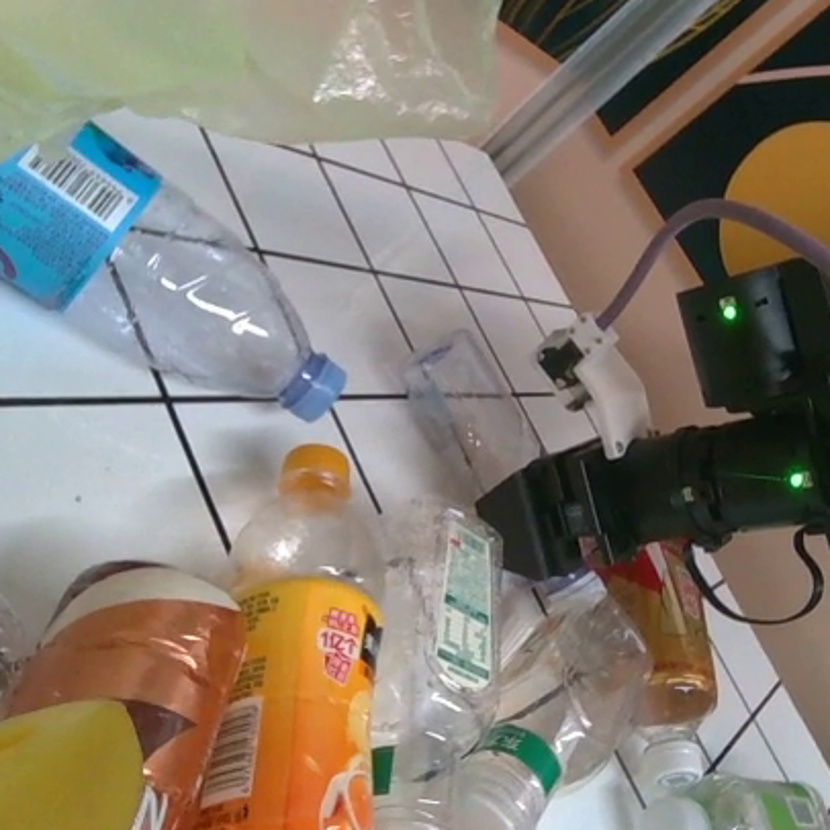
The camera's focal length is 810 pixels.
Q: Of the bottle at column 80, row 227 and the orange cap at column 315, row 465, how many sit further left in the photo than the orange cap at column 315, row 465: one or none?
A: one
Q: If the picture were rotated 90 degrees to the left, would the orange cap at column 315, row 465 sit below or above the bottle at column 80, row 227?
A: above
